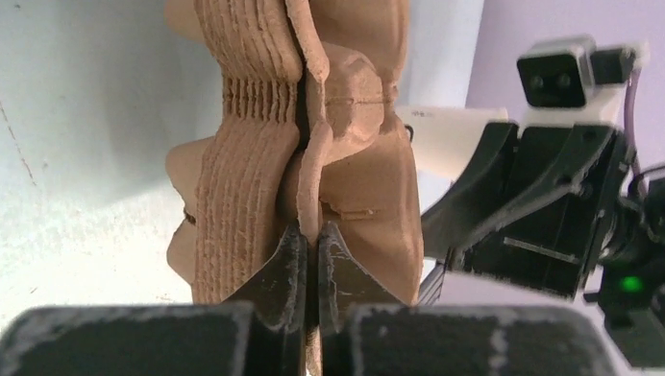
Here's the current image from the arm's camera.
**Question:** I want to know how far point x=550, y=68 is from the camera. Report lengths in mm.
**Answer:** 267 mm from the camera.

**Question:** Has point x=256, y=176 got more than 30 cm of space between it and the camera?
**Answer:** No

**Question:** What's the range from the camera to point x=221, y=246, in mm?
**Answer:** Maybe 144 mm.

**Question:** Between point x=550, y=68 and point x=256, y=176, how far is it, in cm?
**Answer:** My estimate is 22.3 cm.

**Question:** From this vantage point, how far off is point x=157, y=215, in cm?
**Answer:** About 22.1 cm from the camera.

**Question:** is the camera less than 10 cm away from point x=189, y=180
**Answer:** No

